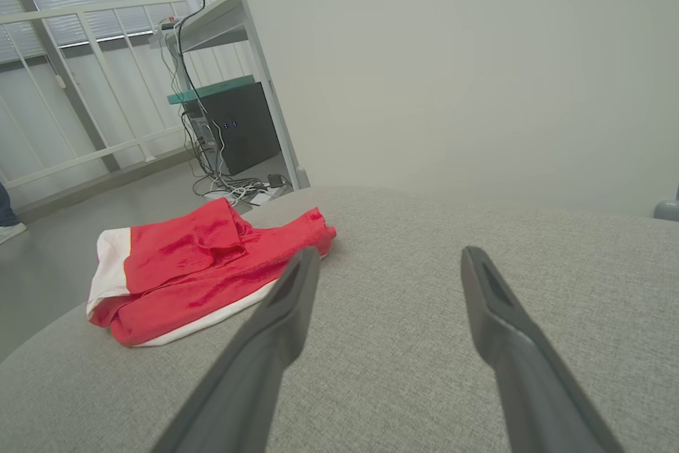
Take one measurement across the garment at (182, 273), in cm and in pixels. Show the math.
Real size ≈ 23.8 cm
Opposite edges: (87, 300), (335, 231)
Size in the image = √((335 - 87)² + (300 - 231)²) = 257 px
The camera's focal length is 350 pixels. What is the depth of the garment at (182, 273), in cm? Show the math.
Depth = focal length · real size / size in the image = 350 · 23.8 / 257 = 32.4 cm
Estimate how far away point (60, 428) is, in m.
0.236
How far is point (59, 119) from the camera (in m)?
2.266
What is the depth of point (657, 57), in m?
0.491
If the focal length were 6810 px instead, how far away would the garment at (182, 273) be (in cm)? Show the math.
Depth = focal length · real size / size in the image = 6810 · 23.8 / 257 = 630.7 cm
